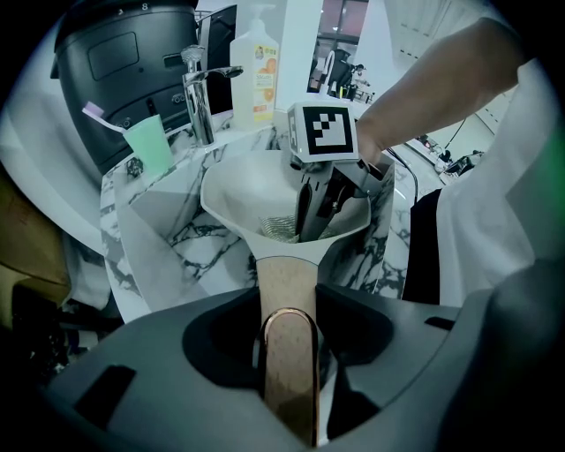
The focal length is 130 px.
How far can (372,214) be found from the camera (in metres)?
0.198

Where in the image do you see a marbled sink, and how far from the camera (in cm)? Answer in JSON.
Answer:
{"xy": [162, 244], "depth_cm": 23.2}

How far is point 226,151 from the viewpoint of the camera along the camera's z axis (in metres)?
0.264

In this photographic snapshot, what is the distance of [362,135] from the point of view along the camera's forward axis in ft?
0.463

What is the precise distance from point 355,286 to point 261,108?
1.294ft

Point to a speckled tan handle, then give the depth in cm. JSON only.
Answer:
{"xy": [287, 283], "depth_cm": 9.8}

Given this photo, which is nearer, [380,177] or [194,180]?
[380,177]

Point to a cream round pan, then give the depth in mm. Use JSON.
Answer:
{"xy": [237, 191], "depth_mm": 299}

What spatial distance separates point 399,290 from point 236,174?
34.1cm

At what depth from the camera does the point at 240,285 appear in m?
0.226

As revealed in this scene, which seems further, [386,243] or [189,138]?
[189,138]

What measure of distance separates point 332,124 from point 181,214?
12.69 inches

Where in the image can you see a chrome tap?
(199, 89)

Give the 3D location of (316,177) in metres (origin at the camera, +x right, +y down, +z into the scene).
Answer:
(0.043, -0.060, 0.167)

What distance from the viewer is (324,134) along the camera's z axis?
0.118 meters

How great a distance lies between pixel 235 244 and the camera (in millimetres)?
270

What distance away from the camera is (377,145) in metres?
0.148

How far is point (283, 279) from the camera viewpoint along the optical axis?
0.331ft

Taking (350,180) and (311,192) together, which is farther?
(311,192)

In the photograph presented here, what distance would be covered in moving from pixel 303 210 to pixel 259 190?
0.524ft

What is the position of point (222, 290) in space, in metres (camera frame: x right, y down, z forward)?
(-0.113, 0.124, 0.217)
